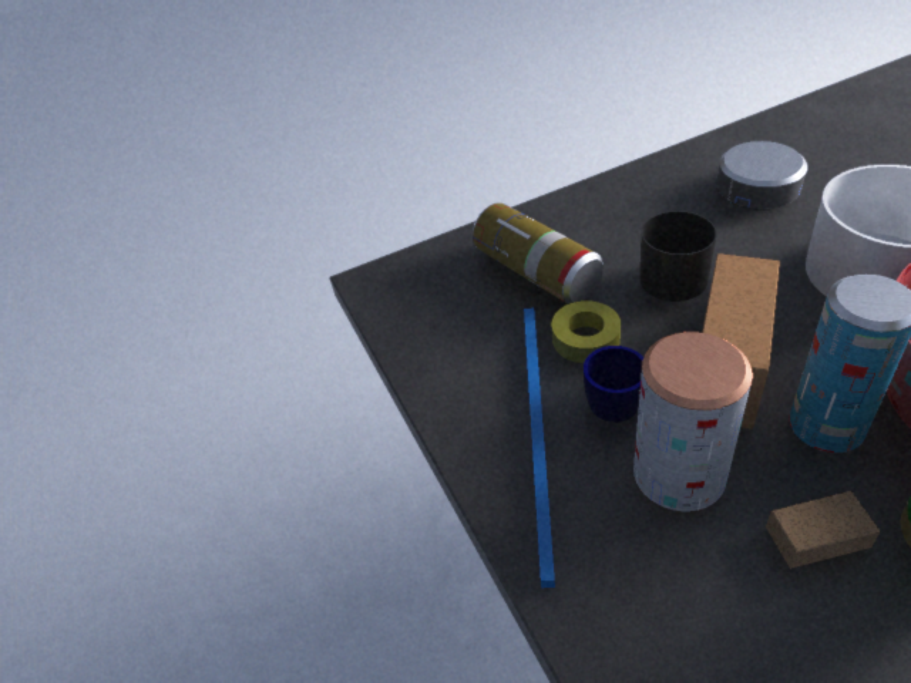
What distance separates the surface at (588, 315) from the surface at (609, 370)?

7cm

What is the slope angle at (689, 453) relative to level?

90 degrees

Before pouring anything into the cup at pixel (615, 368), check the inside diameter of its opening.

4cm

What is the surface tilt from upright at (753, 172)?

89 degrees

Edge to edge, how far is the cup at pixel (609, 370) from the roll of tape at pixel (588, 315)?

2cm

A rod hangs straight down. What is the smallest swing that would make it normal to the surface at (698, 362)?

0 degrees

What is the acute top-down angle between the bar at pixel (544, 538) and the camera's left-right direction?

89 degrees

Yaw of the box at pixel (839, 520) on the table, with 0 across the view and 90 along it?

12 degrees

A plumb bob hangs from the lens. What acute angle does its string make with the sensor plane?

44 degrees

